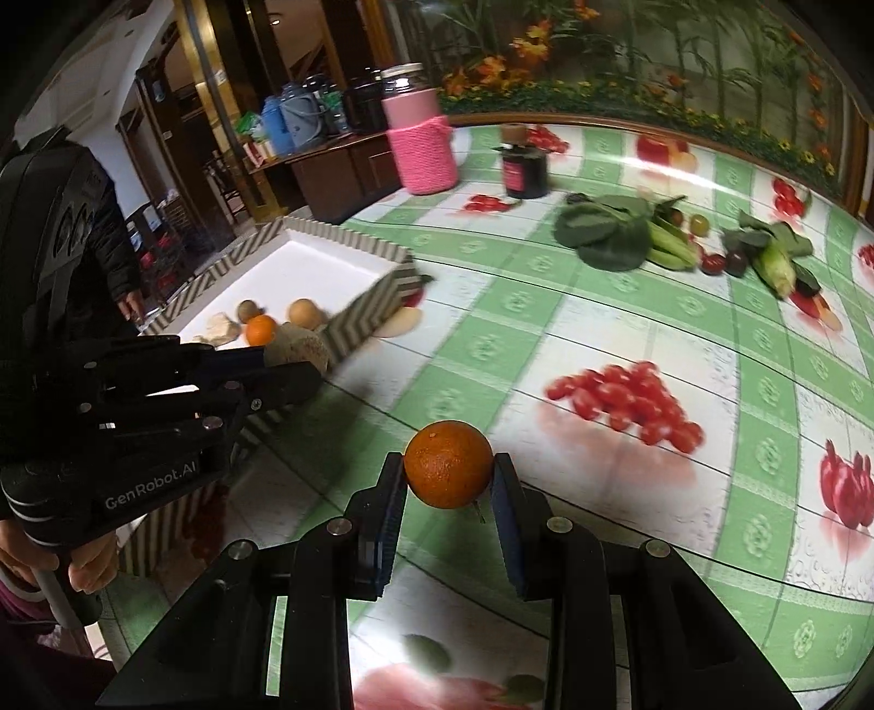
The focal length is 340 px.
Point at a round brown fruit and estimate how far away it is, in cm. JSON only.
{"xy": [447, 459], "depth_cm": 10.4}
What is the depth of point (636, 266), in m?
0.236
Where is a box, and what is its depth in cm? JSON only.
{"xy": [295, 250], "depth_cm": 33.9}
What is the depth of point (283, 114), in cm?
104.3
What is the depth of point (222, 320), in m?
0.254
